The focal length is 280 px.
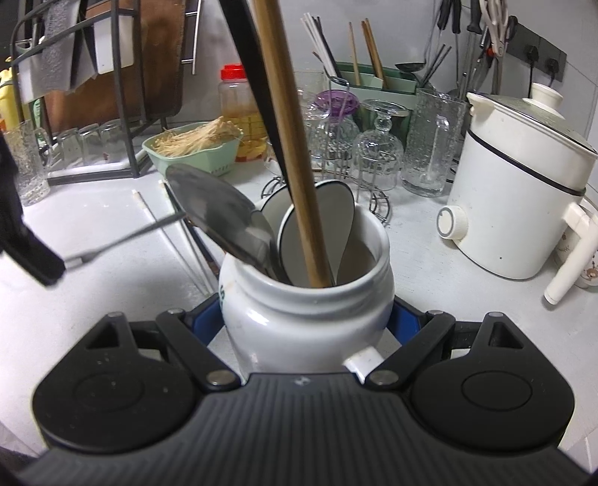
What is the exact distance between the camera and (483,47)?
0.31 metres

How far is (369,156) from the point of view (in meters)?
0.33

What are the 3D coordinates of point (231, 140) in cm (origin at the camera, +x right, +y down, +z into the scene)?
(-10.0, -12.6, 36.6)

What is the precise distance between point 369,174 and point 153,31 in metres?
0.46

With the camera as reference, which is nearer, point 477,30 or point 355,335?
point 355,335

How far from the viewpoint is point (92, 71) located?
30.7 cm

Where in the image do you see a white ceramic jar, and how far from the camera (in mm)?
(299,318), 85 mm

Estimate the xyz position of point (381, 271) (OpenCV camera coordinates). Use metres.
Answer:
(0.027, 0.014, 0.093)

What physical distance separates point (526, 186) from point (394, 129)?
0.19 m

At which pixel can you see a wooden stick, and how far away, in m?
(292, 142), 0.059 m

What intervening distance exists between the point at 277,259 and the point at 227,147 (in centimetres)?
31.4

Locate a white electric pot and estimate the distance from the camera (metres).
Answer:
(516,202), 0.211 metres

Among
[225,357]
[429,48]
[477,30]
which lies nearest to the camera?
[225,357]

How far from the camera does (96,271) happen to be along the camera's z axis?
24.0 centimetres

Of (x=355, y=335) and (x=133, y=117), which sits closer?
(x=355, y=335)

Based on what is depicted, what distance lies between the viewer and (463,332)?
0.08m

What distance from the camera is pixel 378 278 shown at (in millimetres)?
92

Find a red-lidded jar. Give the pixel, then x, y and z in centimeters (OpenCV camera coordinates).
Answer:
(239, 108), at (-10.2, -19.7, 41.0)

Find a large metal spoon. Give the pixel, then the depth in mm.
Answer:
(217, 213), 87 mm

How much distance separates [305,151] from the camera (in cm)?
6.2

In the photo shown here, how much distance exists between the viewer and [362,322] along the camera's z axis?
89 millimetres

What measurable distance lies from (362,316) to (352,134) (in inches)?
11.23

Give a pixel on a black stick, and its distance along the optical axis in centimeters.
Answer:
(258,93), 5.5 centimeters
